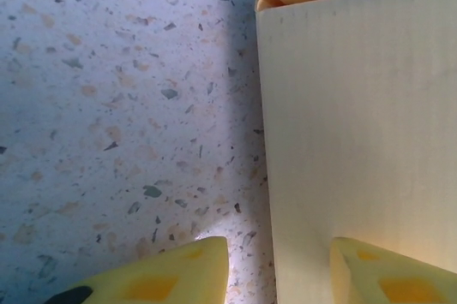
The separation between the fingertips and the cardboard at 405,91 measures 5 centimetres.
